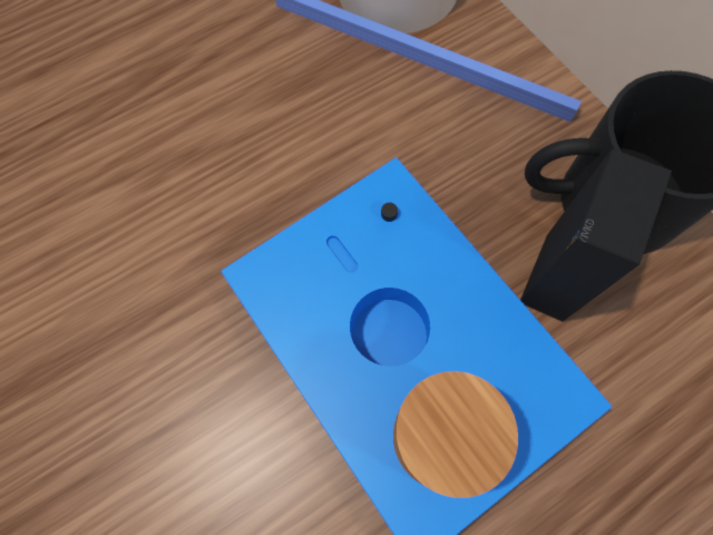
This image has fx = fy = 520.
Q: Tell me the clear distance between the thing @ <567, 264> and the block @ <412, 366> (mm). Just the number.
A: 11
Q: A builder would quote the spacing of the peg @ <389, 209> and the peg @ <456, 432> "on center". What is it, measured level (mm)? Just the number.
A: 140
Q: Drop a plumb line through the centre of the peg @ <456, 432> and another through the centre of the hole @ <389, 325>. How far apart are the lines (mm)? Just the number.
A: 69
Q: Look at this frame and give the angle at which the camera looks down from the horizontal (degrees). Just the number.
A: 70
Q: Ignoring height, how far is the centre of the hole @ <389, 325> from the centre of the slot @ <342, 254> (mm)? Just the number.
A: 55
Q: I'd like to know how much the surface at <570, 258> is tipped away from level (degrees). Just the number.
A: 90
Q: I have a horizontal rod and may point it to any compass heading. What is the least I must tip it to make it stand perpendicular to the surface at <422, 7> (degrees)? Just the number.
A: 0
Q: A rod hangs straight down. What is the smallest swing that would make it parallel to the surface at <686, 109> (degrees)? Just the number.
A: 0
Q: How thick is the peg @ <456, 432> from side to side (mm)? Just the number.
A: 55
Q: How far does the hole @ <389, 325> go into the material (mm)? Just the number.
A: 27
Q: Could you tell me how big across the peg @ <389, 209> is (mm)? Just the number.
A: 11
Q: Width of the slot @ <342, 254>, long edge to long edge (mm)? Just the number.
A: 8
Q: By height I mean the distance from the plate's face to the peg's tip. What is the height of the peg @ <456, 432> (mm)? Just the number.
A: 59
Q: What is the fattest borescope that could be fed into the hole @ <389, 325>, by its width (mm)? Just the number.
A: 49
